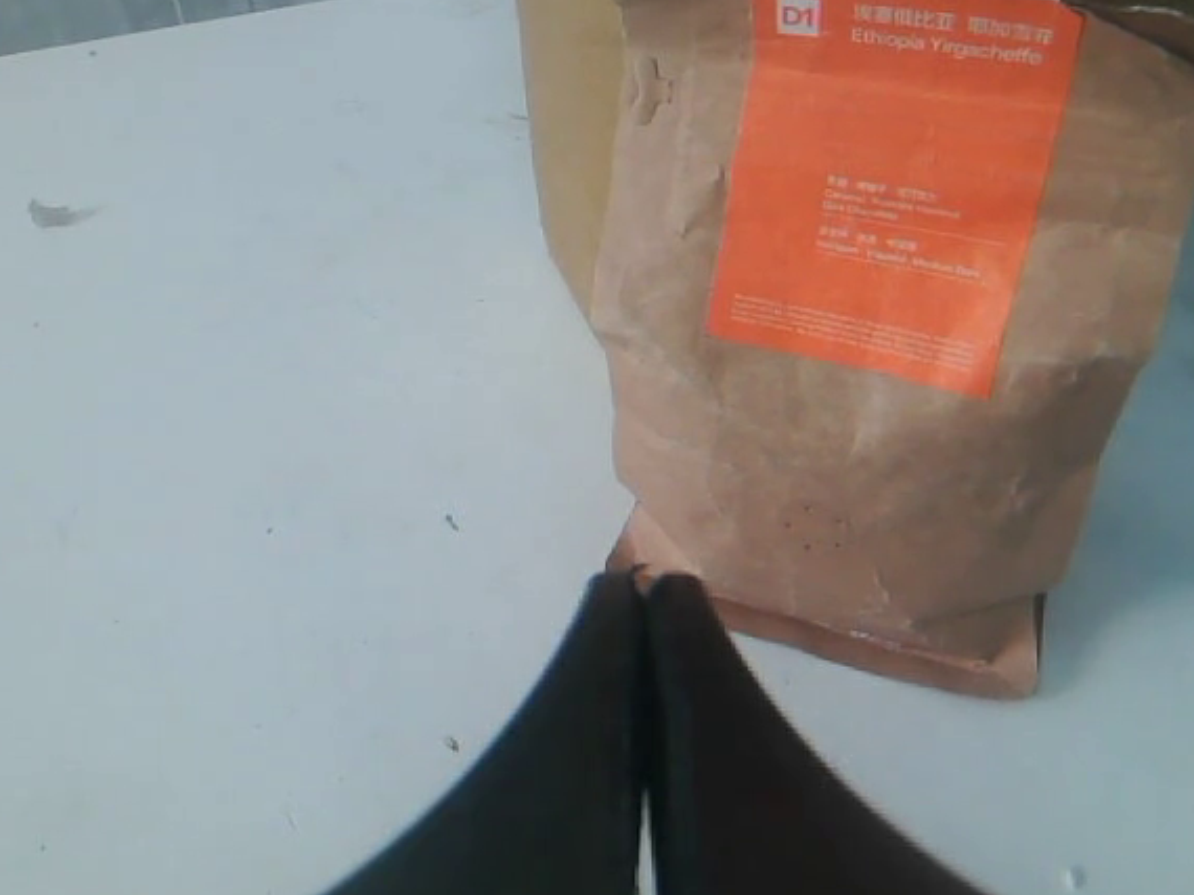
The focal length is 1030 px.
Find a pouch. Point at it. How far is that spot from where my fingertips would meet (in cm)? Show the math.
Where the fingertips would meet: pixel (645, 647), depth ≈ 12.0 cm
Pouch: pixel (887, 336), depth ≈ 24.8 cm
Ahead = object depth - fingertip depth = 24.8 - 12.0 = 12.8 cm
Right of the fingertips ≈ 6.0 cm
Down from the fingertips ≈ -4.1 cm
Total distance = √(ahead² + right² + down²) = √(12.8² + 6.0² + (-4.1)²) = 14.7 cm
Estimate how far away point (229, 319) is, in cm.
44.5
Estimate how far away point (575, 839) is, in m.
0.068
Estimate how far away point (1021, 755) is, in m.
0.274
